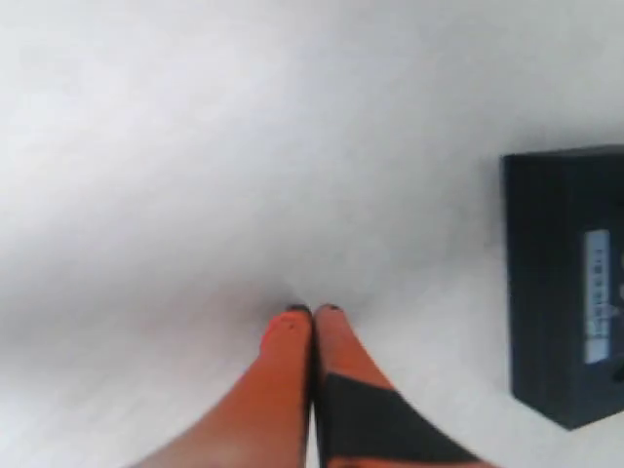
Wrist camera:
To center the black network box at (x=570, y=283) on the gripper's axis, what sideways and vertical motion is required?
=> 7.2 cm to the right; 0.4 cm up
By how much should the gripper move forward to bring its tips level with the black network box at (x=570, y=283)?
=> Approx. 2.1 cm
